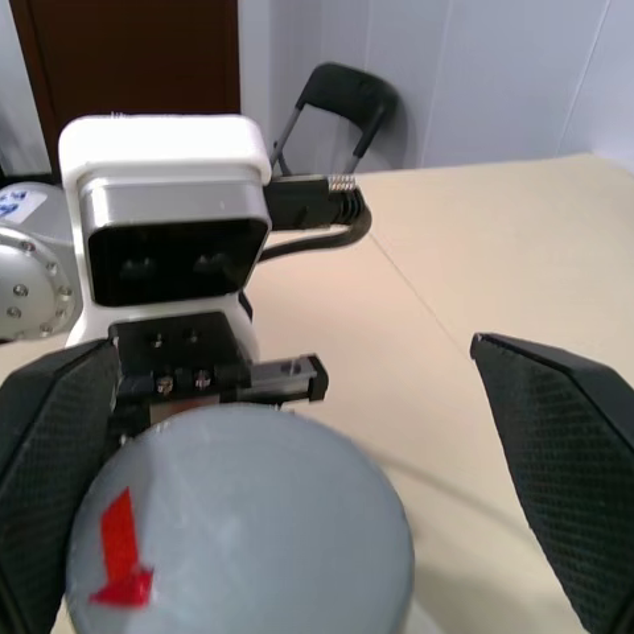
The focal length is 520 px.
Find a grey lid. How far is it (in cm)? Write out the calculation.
Position in the image: (271, 527)
Edges: (75, 519), (406, 519)
Apparent span = 406 - 75 = 331 px
Real span ~ 4.8 cm
Depth = focal length * real span / apparent span = 520 * 4.8 / 331 = 7.5 cm
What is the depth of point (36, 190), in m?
0.224
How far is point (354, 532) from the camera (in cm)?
7.2
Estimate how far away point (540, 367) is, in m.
0.078
